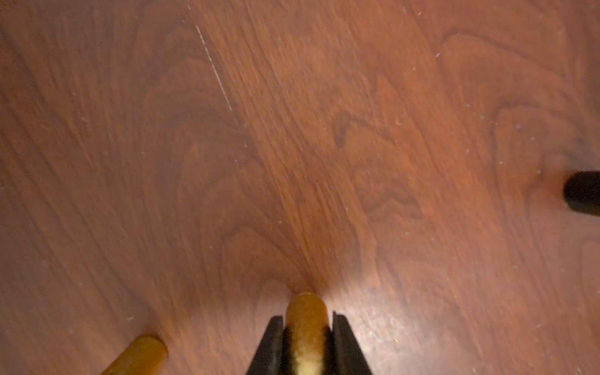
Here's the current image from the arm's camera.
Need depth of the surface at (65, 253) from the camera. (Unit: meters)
~0.121 m
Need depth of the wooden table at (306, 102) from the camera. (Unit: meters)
~0.115 m
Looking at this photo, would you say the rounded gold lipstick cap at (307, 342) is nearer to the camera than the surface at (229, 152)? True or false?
True
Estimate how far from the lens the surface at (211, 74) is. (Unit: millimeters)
~115 mm
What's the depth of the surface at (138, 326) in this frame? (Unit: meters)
~0.123 m
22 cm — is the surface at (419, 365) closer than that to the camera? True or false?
True
